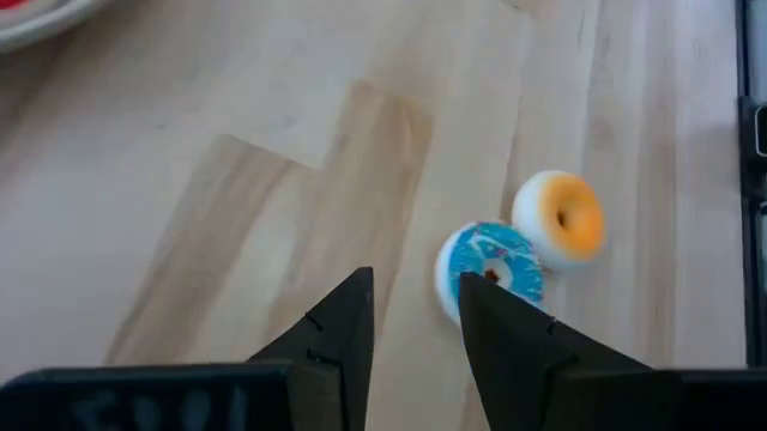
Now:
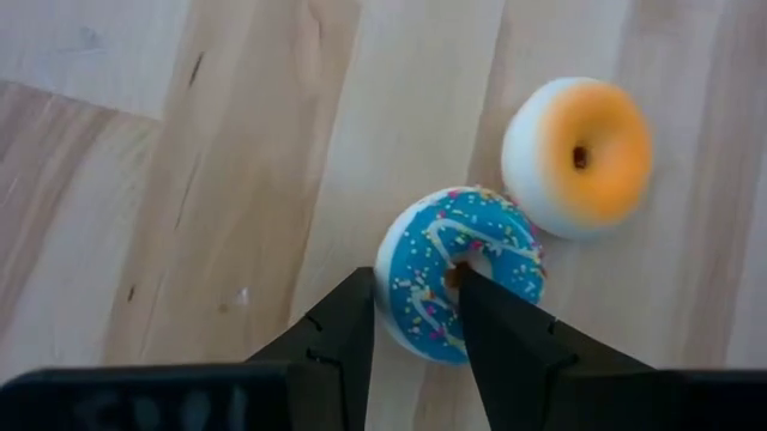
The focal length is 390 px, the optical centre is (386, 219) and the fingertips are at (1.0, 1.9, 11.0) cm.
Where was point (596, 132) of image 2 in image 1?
[570, 204]
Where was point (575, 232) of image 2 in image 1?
[563, 265]
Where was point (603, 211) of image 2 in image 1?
[578, 253]
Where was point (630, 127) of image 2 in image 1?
[590, 203]
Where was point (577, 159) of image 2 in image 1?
[560, 220]
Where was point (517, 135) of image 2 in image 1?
[522, 201]
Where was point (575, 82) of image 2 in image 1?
[555, 173]
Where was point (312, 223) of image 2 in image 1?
[405, 239]
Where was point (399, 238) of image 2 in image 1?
[453, 246]
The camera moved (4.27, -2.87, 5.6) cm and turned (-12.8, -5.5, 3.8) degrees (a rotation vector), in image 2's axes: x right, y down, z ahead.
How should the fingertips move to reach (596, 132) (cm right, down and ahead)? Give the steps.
Same point in image 1: (570, 204)
Lens distortion: small
Corrected for the turn = (570, 204) rotated by (12.8, 5.5, -3.8) degrees = (622, 96)
Disparity in y = 96 - 132 = -36 px
Pixels from centre = 96 - 219 = -123 px
Depth = (focal length * move down - pixels from centre * move ahead) / disparity = (390 * (-2.87) - (-123) * 5.6) / (-36) = (-1119.3 - (-688.8)) / (-36) = -430.5 / (-36) = 12.0 cm
Right of the camera = (x - centre x) * depth / focal length = (596 - 386) * 12.0 / 390 = 6.5 cm
Down from the camera = (y - centre y) * depth / focal length = (132 - 219) * 12.0 / 390 = -2.7 cm
Offset = (right, down, depth) - fingertips = (6.5, -2.7, 12.0) - (1.0, 1.9, 11.0) = (5.5, -4.6, 1.0) cm
Between the fingers? no
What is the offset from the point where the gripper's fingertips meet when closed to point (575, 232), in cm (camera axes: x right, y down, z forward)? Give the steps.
Same point in image 1: (563, 265)
Lens distortion: small
Corrected for the turn = (563, 265) rotated by (12.8, 5.5, -3.8) degrees = (611, 164)
Disparity in y = 164 - 232 = -68 px
Pixels from centre = 164 - 219 = -55 px
Depth = (focal length * move down - pixels from centre * move ahead) / disparity = (390 * (-2.87) - (-55) * 5.6) / (-68) = (-1119.3 - (-308)) / (-68) = -811.3 / (-68) = 11.9 cm
Right of the camera = (x - centre x) * depth / focal length = (575 - 386) * 11.9 / 390 = 5.8 cm
Down from the camera = (y - centre y) * depth / focal length = (232 - 219) * 11.9 / 390 = 0.4 cm
Offset = (right, down, depth) - fingertips = (5.8, 0.4, 11.9) - (1.0, 1.9, 11.0) = (4.8, -1.5, 0.9) cm
Between the fingers? maybe
